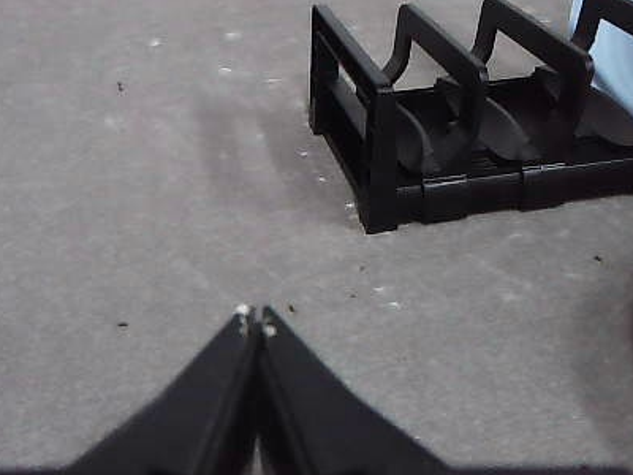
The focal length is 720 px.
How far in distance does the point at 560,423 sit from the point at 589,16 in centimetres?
27.1

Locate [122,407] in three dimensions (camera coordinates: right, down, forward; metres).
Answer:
(-0.072, 0.063, 0.266)

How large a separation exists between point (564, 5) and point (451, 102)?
0.283 metres

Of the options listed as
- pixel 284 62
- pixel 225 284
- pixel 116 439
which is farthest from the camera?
pixel 284 62

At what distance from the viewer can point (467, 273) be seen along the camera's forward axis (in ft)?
1.100

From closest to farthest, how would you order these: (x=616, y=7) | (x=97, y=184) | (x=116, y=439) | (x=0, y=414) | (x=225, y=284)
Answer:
(x=116, y=439) < (x=0, y=414) < (x=225, y=284) < (x=97, y=184) < (x=616, y=7)

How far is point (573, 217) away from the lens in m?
0.373

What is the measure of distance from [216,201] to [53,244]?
8.5 centimetres

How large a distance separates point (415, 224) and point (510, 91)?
0.449 feet

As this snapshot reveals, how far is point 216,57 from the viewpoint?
534 millimetres

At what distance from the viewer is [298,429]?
0.089 meters

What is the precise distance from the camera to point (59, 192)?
0.378 m

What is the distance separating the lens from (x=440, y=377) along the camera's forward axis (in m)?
0.284

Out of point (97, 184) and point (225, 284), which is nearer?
point (225, 284)

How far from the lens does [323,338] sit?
29.8 cm

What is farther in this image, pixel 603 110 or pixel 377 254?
pixel 603 110

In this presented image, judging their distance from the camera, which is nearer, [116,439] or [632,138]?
[116,439]

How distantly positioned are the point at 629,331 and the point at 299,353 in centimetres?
23.6

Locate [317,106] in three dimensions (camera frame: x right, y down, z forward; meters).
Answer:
(0.001, -0.079, 0.431)

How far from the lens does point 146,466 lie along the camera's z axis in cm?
7.9

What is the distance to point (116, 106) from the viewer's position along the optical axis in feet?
1.520

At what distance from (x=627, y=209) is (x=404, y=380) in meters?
0.172

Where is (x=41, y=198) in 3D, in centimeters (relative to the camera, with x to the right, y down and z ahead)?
(-14.7, -2.0, 37.4)
